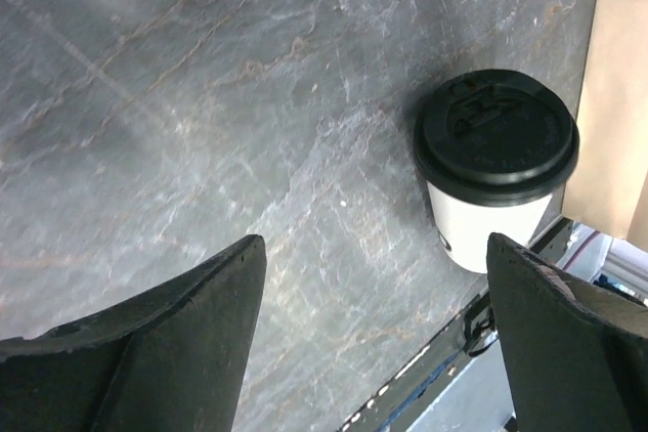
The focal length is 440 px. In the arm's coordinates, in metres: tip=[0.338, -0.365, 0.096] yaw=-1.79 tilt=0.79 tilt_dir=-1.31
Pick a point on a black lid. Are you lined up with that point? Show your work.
Black lid: pixel (494, 127)
Going straight down, the gripper lands at: (254, 159)
Error right in the image ≈ 0.112 m
Error up in the image ≈ 0.000 m
Image right, in the arm's axes = (cos(yaw), sin(yaw)) = (cos(-1.79), sin(-1.79)) = (-0.217, -0.976)
Image up, in the arm's axes = (-sin(yaw), cos(yaw)) = (0.976, -0.217)
Move = error right × image right + error up × image up = 0.112 × (-0.217, -0.976) + 0.000 × (0.976, -0.217) = (-0.024, -0.109) m
New position = tip + move = (0.338, -0.365) + (-0.024, -0.109) = (0.314, -0.474) m
Length of the move = √((-0.024)² + (-0.109)²) = 0.112 m
Lined up (within 0.02 m)? 0.112 ≥ 0.02, so no
